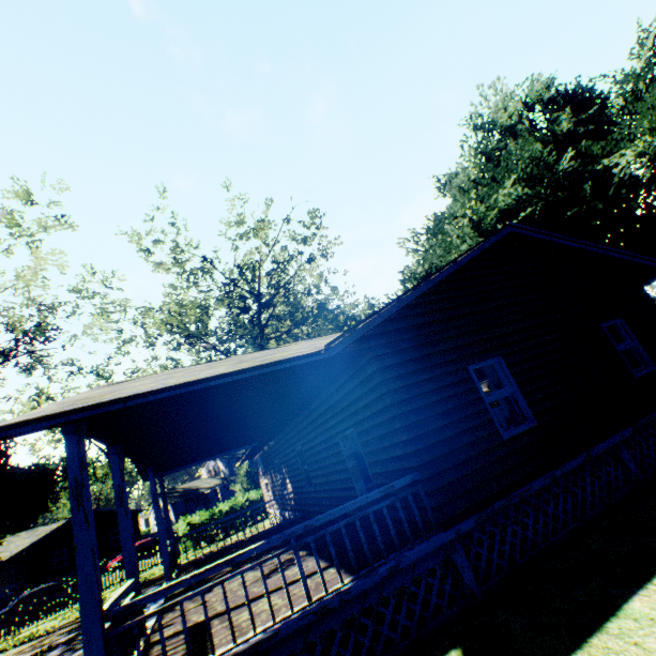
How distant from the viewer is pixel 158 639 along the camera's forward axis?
5.95m

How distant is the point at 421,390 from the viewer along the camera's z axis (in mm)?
6710

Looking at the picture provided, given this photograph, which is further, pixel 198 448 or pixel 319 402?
pixel 198 448

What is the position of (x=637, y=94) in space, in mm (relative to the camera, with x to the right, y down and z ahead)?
(24711, -18546, 27421)

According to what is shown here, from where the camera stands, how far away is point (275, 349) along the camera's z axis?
33.3ft

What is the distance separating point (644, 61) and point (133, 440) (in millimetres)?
44505

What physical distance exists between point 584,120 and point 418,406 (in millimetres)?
33880

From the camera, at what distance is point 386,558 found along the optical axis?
17.3 ft

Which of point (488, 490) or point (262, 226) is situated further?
point (262, 226)

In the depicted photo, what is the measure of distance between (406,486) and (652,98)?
99.6 feet

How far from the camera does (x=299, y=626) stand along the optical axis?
4.44 metres

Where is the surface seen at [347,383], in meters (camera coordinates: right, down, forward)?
(0.46, 1.32, 7.98)

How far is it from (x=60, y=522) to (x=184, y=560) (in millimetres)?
28916

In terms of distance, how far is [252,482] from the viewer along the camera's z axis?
33.2 m

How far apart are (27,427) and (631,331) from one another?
13489 mm

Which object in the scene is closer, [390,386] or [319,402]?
[390,386]

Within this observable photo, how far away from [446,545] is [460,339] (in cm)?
400

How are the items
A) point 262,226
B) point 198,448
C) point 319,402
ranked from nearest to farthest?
1. point 319,402
2. point 198,448
3. point 262,226

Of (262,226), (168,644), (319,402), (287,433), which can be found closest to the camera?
(168,644)

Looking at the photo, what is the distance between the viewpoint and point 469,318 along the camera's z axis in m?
7.95

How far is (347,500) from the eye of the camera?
9.37 meters

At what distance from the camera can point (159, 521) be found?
418 inches

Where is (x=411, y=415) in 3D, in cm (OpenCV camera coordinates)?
(158, 167, 640)
